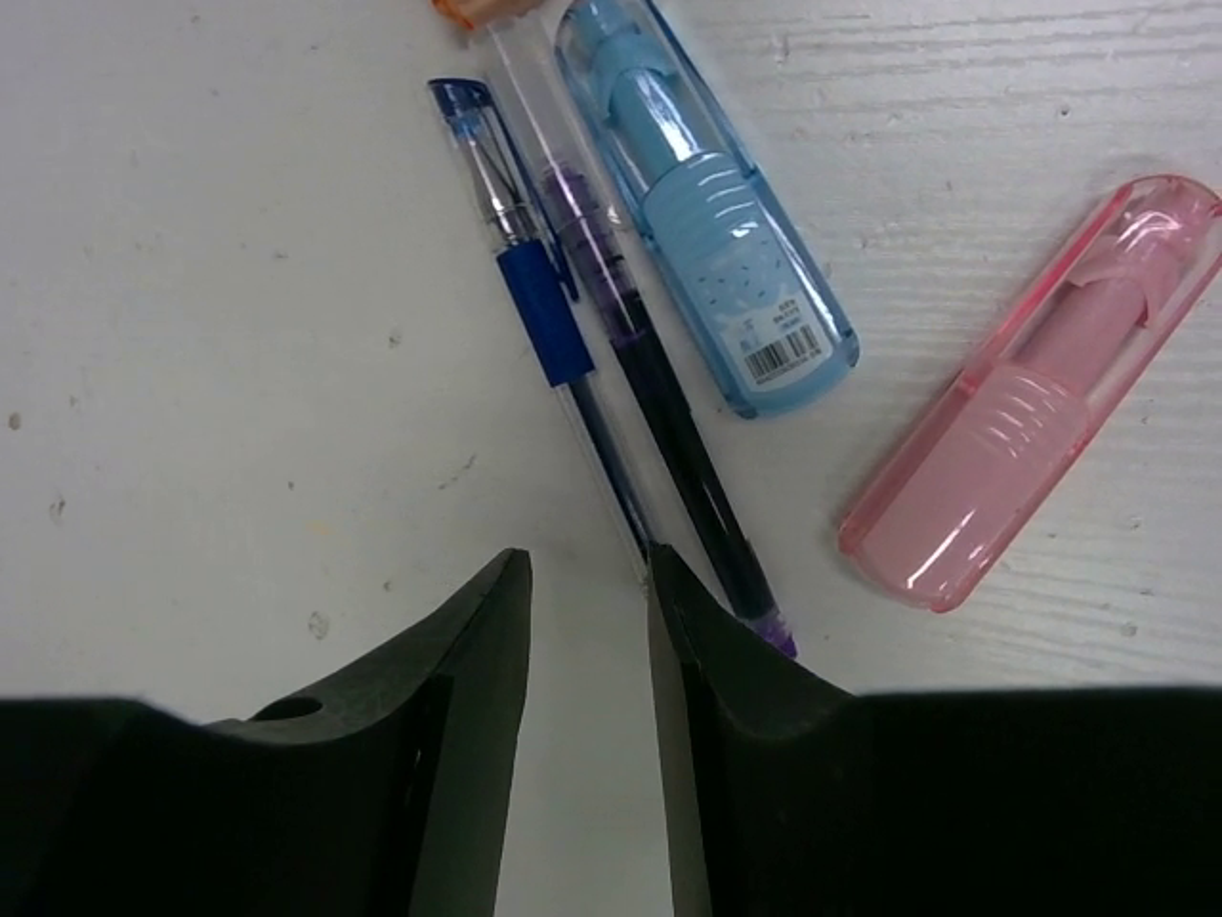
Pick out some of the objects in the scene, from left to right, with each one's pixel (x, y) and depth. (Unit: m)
1. purple pen: [524, 86]; 0.150 m
2. blue pen: [541, 297]; 0.156 m
3. light blue highlighter: [774, 335]; 0.138 m
4. pink highlighter: [984, 457]; 0.135 m

